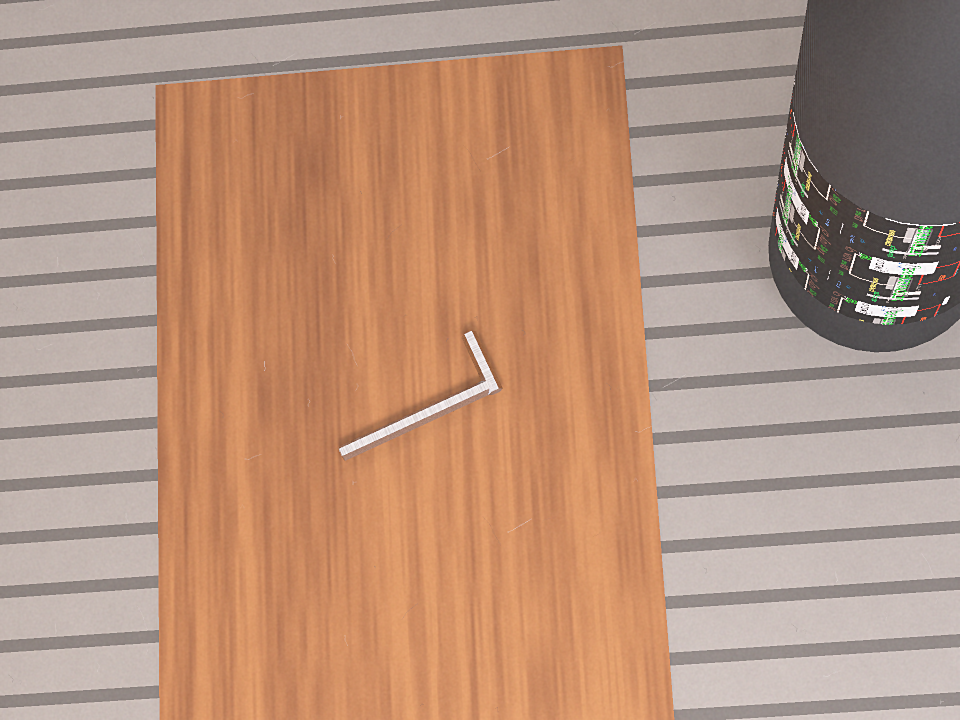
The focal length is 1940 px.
Query: Which one is less deep in the scene, the spot at column 939, row 51 or the spot at column 357, row 441?
Result: spot at column 939, row 51
Query: how far away is the hex key at column 436, row 408 from the camera in this shot
(Unit: m) Just the number.
Result: 0.784
Query: How far away does the spot at column 888, row 299 sit from the point where this was shot (m)? Just the number.
Result: 0.712
Query: What's the z-distance of the spot at column 434, row 8 from the camera (m)? Just the number.
Result: 0.838
Query: How far does the camera sit from the spot at column 441, row 353 (m)? Just the number.
Result: 0.796
Query: Can you tell how far the spot at column 829, row 226 is from the camera (m)? Just the number.
Result: 0.670
Query: Camera distance of the spot at column 144, row 390 (m)? Just the number.
Result: 0.804
Query: How much distance lies between the hex key at column 436, row 408 and the spot at column 939, row 51, point to point (m)? Just the number.
Result: 0.305
